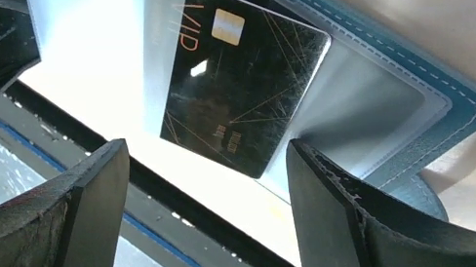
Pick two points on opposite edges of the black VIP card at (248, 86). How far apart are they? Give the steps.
Physical size ≈ 4.2 cm
Edge pixels: (174, 55), (295, 107)
Apparent size = sqrt((295 - 174)^2 + (107 - 55)^2) = 132 px
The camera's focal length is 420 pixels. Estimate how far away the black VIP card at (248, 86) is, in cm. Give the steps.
Distance = focal length * physical size / apparent size = 420 * 4.2 / 132 = 13.4 cm
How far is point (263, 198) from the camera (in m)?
0.20
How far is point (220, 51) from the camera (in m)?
0.13
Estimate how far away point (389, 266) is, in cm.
6.4
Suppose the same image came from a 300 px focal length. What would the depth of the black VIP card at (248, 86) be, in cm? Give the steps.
Distance = focal length * physical size / apparent size = 300 * 4.2 / 132 = 9.5 cm
